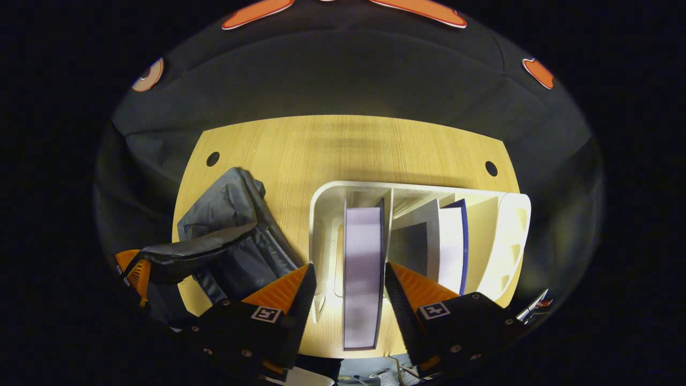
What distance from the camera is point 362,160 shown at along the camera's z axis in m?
0.40

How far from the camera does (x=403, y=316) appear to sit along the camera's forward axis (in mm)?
76

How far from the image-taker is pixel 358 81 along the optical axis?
0.935 feet

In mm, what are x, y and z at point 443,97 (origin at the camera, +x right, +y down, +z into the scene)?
(238, -274, 291)

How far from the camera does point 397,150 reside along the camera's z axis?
40.2 centimetres

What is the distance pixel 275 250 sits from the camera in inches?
11.92

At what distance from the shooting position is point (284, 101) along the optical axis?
364mm

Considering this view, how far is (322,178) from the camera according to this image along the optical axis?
1.278ft

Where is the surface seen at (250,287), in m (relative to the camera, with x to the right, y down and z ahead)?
(-0.210, 0.226, 0.288)

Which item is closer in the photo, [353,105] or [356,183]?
[356,183]

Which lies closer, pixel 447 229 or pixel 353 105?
pixel 447 229

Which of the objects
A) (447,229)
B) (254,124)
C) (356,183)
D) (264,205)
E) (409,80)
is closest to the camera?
(447,229)

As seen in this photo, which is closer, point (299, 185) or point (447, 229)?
point (447, 229)

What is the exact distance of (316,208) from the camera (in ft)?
0.65

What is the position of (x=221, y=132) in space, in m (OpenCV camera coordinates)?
(-0.454, -0.270, 0.461)

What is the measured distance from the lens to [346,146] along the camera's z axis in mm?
410

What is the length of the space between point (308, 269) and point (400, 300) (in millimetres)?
87

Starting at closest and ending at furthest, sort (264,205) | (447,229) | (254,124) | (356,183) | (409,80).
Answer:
(447,229) < (356,183) < (409,80) < (264,205) < (254,124)

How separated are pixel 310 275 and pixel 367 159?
1.079ft

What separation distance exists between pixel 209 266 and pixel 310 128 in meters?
0.49

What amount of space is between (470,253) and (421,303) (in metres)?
0.23

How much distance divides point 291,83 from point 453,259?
449 mm

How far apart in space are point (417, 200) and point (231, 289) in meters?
0.44
